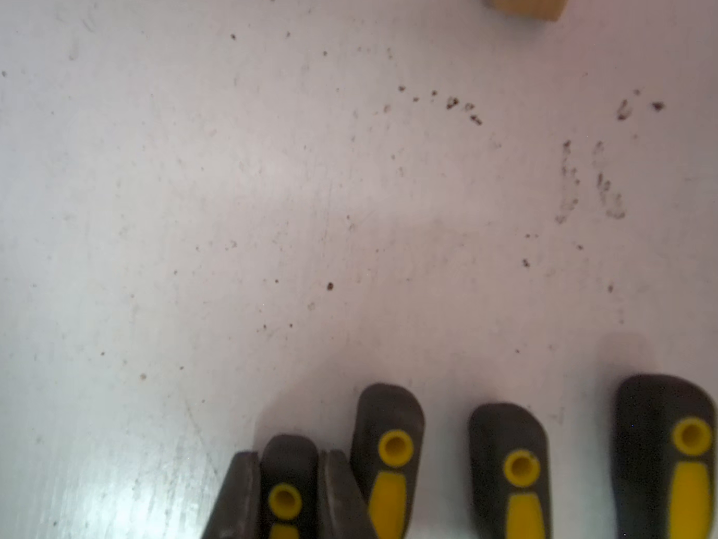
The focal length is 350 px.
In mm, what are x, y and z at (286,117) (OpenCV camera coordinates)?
(-22, -41, 99)

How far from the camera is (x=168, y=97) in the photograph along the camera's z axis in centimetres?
9.4

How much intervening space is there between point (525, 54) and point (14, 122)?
0.15m

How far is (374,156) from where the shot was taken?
103mm

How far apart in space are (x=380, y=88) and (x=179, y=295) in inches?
3.15

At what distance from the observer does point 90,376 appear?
8.8 centimetres

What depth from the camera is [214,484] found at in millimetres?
93

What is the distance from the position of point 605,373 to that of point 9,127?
183 mm

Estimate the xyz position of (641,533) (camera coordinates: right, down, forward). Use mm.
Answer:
(69, 61, 101)

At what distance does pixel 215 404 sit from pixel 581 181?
11.8cm

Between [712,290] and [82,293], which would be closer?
[82,293]

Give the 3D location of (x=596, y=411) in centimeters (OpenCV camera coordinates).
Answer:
(6.3, 3.6, 10.9)

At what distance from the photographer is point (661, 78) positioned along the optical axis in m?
0.12

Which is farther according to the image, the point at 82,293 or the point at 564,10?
the point at 564,10

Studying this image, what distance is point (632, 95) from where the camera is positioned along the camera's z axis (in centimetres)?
11.4

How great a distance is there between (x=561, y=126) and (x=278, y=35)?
0.08m

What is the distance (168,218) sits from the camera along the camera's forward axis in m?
0.09

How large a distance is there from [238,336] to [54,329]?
0.177ft

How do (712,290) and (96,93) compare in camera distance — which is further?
(712,290)

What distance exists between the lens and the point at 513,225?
0.353 feet

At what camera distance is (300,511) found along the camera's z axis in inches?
3.12
